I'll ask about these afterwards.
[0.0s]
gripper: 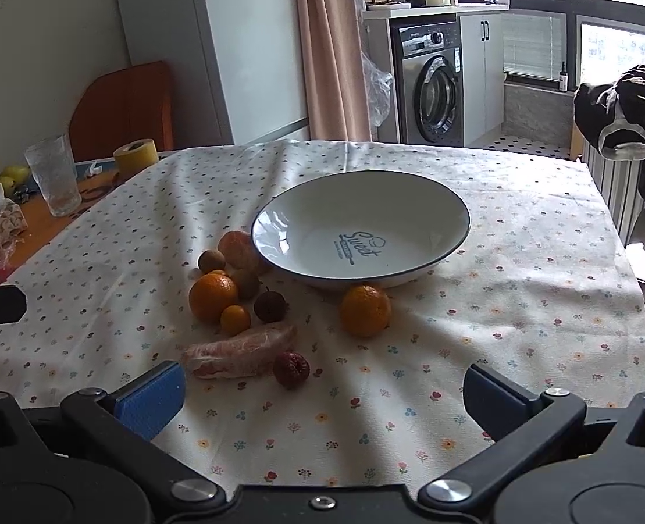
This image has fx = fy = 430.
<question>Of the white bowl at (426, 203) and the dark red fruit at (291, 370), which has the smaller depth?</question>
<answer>Measured from the camera, the closer of the white bowl at (426, 203) and the dark red fruit at (291, 370) is the dark red fruit.</answer>
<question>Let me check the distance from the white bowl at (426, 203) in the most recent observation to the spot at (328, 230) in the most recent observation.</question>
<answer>A string stretched from the white bowl at (426, 203) in the most recent observation to the spot at (328, 230) in the most recent observation would measure 0.106m.</answer>
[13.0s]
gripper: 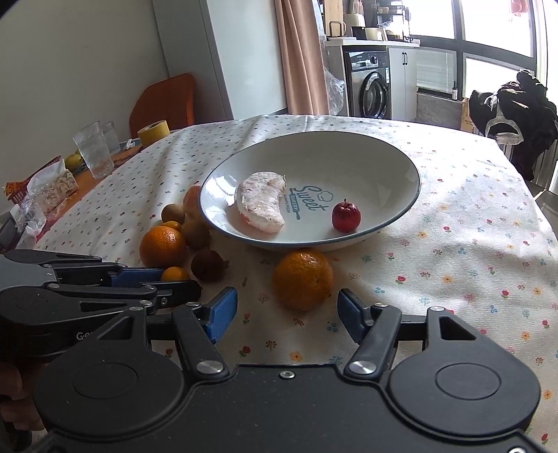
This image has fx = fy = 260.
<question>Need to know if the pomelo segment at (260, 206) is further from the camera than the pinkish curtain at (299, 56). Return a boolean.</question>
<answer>false</answer>
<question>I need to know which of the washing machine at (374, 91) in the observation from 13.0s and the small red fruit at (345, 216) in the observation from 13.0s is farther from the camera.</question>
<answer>When the washing machine at (374, 91) in the observation from 13.0s and the small red fruit at (345, 216) in the observation from 13.0s are compared by camera distance, the farther is the washing machine.</answer>
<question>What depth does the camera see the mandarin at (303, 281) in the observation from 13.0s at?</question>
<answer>The distance between the lens and the mandarin at (303, 281) in the observation from 13.0s is 0.151m.</answer>
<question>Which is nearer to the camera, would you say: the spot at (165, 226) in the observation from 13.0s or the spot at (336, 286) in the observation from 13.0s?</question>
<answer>Between the spot at (165, 226) in the observation from 13.0s and the spot at (336, 286) in the observation from 13.0s, the one more in the foreground is the spot at (336, 286) in the observation from 13.0s.</answer>
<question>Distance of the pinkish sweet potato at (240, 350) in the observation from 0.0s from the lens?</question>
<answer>In camera coordinates, the pinkish sweet potato at (240, 350) in the observation from 0.0s has a depth of 0.303m.</answer>
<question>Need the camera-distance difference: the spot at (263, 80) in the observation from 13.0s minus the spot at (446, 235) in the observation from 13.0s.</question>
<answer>The depth of the spot at (263, 80) in the observation from 13.0s minus the depth of the spot at (446, 235) in the observation from 13.0s comes out to 0.846m.</answer>
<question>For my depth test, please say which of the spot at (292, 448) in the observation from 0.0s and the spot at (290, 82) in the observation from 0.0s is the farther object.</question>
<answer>Of the pair the spot at (292, 448) in the observation from 0.0s and the spot at (290, 82) in the observation from 0.0s, the one farther out is the spot at (290, 82) in the observation from 0.0s.</answer>
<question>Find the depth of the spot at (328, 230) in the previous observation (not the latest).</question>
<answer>The depth of the spot at (328, 230) in the previous observation (not the latest) is 0.453m.</answer>
